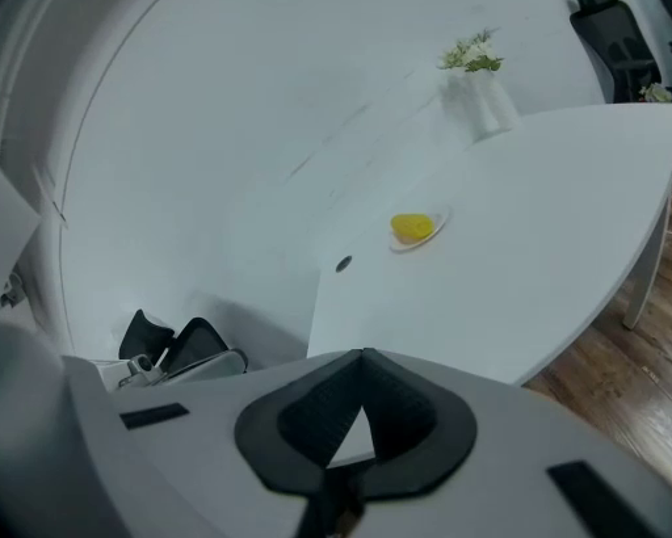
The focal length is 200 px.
Not the pixel distance, the real one: how far is the worktop at 533,260 from the corn at 412,227?
[A] 14.2 cm
[B] 25.3 cm
B
From where the camera is, is the spot at 268,193 the more distant one compared to the corn at 412,227?
[A] Yes
[B] No
A
Which is nearest the camera out of the spot at 222,328 and the worktop at 533,260?
[A] the spot at 222,328
[B] the worktop at 533,260
B
